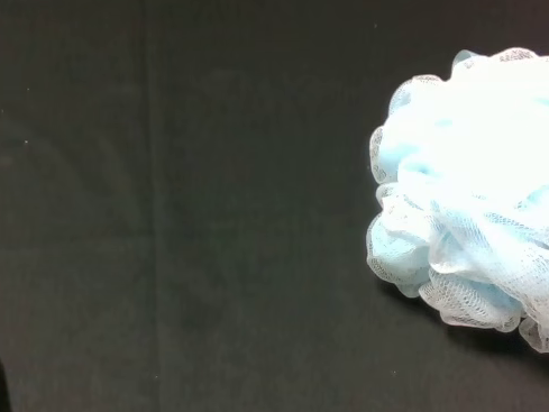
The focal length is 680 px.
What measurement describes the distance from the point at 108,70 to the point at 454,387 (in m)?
0.285

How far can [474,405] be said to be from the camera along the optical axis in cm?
33.9

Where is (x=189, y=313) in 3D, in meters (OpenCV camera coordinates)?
(-0.045, 0.057, 0.356)

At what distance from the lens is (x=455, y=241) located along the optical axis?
1.028ft

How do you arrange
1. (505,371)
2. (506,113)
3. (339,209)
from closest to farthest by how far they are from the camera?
(506,113)
(505,371)
(339,209)

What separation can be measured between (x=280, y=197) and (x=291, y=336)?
3.42 inches

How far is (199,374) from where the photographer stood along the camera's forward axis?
1.111ft

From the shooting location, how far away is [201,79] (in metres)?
0.444

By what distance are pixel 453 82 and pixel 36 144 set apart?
24.1cm

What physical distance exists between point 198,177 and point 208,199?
1.6cm

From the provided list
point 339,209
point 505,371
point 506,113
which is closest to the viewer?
point 506,113

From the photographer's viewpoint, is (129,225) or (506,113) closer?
(506,113)

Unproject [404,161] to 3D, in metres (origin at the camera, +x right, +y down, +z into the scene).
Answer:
(0.062, -0.021, 0.327)

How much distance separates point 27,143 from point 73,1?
123 mm

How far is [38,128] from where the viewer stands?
414 mm

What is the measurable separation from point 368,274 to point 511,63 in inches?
5.08

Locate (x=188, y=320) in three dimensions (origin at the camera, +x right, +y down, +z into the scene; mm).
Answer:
(-45, 60, 354)

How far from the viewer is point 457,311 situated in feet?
1.096

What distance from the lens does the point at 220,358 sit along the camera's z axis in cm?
34.4

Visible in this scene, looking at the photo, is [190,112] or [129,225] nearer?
[129,225]

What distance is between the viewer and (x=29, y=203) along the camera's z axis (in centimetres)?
38.6

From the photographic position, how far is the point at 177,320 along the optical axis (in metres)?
0.353

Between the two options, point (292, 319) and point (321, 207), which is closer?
point (292, 319)
